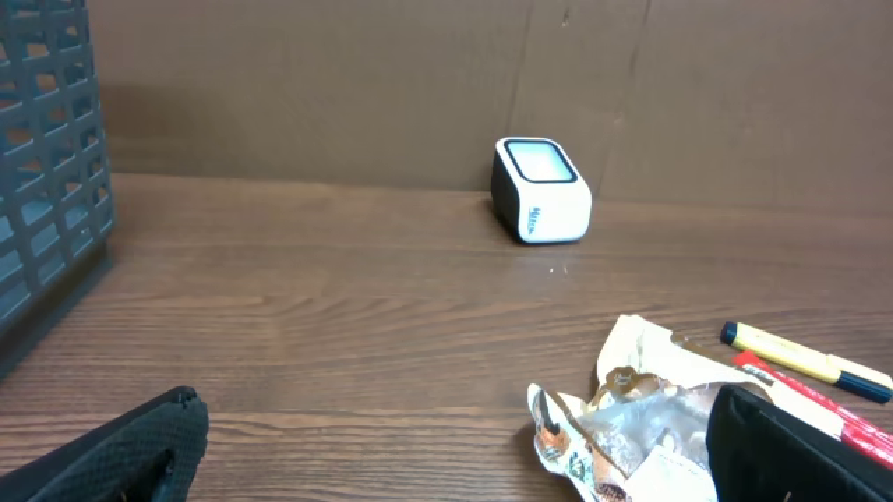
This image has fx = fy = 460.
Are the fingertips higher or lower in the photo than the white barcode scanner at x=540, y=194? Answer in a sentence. In the photo, the fingertips appear lower than the white barcode scanner at x=540, y=194.
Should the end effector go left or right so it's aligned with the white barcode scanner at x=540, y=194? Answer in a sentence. Measured against the claw, the white barcode scanner at x=540, y=194 lies right.
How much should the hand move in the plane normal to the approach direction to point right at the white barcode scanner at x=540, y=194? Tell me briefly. The gripper should go 97 millimeters right and 86 millimeters down.
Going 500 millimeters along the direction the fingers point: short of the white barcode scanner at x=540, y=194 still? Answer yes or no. no
